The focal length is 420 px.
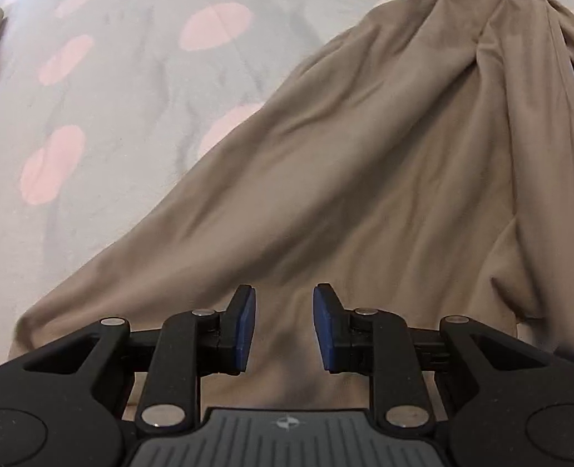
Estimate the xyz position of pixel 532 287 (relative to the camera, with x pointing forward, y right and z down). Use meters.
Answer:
(0.179, 0.121, 0.029)

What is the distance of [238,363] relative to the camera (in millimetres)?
97

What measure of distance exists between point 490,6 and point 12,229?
1.339 feet

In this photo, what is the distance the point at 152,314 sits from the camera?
0.608ft

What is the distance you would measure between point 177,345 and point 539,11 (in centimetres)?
31.3

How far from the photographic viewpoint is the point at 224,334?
100 mm

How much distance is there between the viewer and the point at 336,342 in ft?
0.324

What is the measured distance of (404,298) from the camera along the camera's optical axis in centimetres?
19.8

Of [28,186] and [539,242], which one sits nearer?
[539,242]

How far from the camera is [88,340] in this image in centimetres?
8.7

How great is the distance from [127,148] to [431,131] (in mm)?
213

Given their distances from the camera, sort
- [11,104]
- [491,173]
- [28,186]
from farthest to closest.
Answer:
[11,104] → [28,186] → [491,173]

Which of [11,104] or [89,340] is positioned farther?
[11,104]

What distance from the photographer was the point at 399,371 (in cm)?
7.6

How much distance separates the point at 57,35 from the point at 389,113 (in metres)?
0.415

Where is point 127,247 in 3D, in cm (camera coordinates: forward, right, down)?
(21.3, -8.6, 0.9)

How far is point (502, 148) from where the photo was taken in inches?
8.51

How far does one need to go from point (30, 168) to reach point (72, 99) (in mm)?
77

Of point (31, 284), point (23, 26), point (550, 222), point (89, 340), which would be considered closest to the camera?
point (89, 340)

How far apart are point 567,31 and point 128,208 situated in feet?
1.112

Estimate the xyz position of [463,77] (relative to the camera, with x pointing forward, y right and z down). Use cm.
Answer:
(24.2, 11.8, -10.1)

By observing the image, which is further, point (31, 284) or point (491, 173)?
point (31, 284)

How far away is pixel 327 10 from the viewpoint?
31.7cm
